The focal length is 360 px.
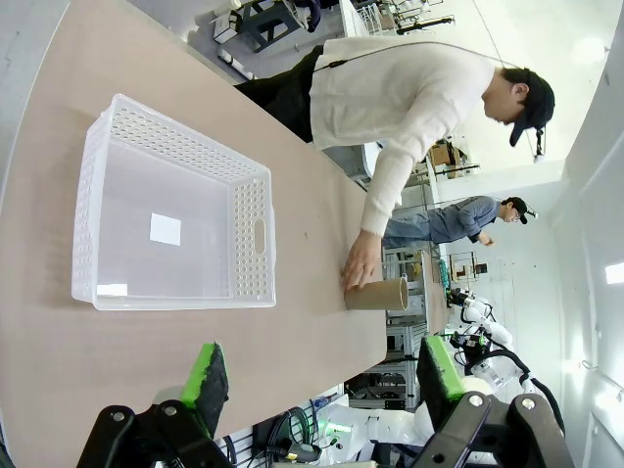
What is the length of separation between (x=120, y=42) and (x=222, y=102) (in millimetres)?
219

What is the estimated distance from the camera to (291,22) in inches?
69.34

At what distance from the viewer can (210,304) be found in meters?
0.387

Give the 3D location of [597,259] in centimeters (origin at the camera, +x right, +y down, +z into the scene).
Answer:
(281.3, 24.5, 268.7)

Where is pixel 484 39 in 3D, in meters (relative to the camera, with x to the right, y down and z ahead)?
(1.853, -2.101, 3.104)

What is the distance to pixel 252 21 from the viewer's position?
1763mm

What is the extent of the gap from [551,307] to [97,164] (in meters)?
4.533

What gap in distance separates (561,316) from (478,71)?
387.6 centimetres

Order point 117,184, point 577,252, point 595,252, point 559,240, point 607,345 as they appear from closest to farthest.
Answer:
point 117,184 → point 607,345 → point 595,252 → point 577,252 → point 559,240

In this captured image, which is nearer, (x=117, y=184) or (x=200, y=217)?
(x=117, y=184)

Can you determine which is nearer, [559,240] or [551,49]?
[551,49]

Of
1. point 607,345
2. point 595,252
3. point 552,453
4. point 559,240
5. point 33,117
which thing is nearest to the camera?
point 552,453

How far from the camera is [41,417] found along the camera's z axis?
0.774ft

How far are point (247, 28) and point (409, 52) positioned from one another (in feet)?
4.382

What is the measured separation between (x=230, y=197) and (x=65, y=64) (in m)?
0.326

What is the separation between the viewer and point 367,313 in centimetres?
103.2

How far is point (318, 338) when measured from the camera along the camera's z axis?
747 mm

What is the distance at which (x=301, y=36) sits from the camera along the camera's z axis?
2686mm

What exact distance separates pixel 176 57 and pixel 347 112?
0.618 m

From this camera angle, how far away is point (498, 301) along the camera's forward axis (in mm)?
3822

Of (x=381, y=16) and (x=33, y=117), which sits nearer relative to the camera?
(x=33, y=117)

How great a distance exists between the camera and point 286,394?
0.605 meters

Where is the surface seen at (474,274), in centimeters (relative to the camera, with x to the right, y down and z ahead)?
(180.5, 44.7, 364.2)
